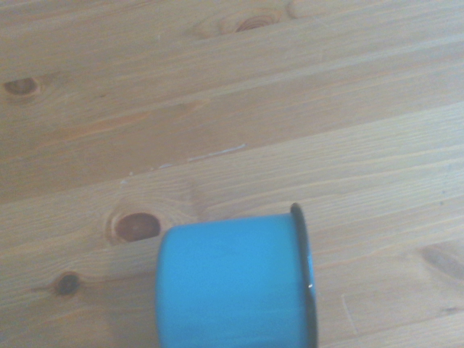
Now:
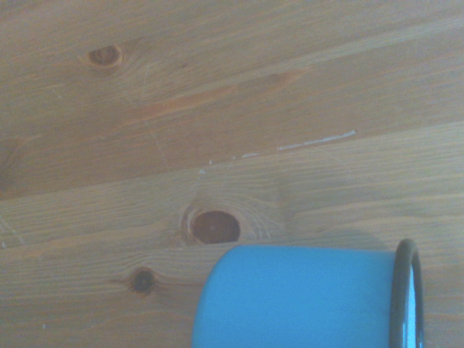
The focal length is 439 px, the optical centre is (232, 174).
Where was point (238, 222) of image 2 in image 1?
[158, 220]
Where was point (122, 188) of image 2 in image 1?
[44, 202]
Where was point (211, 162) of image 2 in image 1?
[131, 173]
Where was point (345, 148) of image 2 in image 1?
[239, 157]
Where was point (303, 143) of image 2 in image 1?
[207, 155]
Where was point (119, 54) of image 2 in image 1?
[36, 85]
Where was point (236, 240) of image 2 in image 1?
[157, 235]
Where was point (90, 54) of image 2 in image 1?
[5, 84]
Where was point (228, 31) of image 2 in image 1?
[140, 71]
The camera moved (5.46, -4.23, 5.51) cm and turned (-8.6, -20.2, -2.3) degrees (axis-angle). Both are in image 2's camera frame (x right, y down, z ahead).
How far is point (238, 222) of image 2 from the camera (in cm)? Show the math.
In image 1: (158, 220)
Lens distortion: small
With the camera's turn undone = (158, 220) rotated by (8.6, 20.2, 2.3) degrees = (314, 153)
Shift in x = 314 - 238 = 76 px
Pixels from centre = 314 - 232 = 82 px
Depth = (focal length · move right - pixels from centre · move ahead) / shift = (439 · 5.46 - 82 · 5.51) / 76 = (2396.94 - 451.82) / 76 = 1945.12 / 76 = 25.6 cm
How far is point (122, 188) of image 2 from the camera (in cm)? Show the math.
In image 1: (44, 202)
Lens distortion: small
With the camera's turn undone = (44, 202) rotated by (8.6, 20.2, 2.3) degrees = (209, 132)
Shift in x = 209 - 122 = 87 px
Pixels from centre = 209 - 232 = -23 px
Depth = (focal length · move right - pixels from centre · move ahead) / shift = (439 · 5.46 - (-23) · 5.51) / 87 = (2396.94 - (-126.73)) / 87 = 2523.67 / 87 = 29.0 cm
